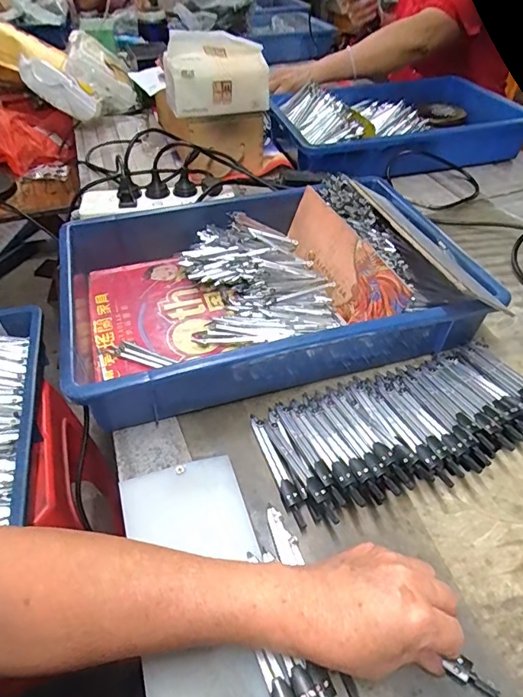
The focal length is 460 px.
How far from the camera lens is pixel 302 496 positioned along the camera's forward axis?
14.59 inches

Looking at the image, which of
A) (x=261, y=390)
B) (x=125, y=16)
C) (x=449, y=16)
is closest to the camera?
(x=261, y=390)

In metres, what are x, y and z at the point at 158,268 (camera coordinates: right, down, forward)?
(-0.132, -0.102, 0.585)

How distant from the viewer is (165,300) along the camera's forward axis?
21.42 inches

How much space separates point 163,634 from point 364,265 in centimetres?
38.1

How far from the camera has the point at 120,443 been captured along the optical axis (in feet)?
1.35

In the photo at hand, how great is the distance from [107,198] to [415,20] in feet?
2.09

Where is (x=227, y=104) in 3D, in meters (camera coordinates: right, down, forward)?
(-0.052, -0.371, 0.694)

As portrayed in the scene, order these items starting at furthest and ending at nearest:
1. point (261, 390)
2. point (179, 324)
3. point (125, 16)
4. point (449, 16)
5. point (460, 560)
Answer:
point (125, 16) > point (449, 16) > point (179, 324) > point (261, 390) > point (460, 560)

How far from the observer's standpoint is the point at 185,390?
0.41 metres

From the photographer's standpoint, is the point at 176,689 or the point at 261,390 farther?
the point at 261,390

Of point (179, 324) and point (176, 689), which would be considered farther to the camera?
point (179, 324)

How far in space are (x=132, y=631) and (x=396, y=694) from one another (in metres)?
0.17

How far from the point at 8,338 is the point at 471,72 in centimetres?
113.0

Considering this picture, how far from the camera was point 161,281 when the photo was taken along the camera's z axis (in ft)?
1.87

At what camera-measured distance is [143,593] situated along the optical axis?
255 mm

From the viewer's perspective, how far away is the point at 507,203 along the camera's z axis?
701mm

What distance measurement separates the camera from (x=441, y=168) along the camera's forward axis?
0.76 meters

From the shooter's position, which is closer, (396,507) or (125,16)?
(396,507)

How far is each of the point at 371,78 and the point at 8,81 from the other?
70.9cm

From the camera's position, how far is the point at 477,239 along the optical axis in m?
0.64

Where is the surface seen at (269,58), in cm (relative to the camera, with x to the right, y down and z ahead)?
(1.9, -67.5, 106.2)

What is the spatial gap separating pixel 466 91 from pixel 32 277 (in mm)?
1404
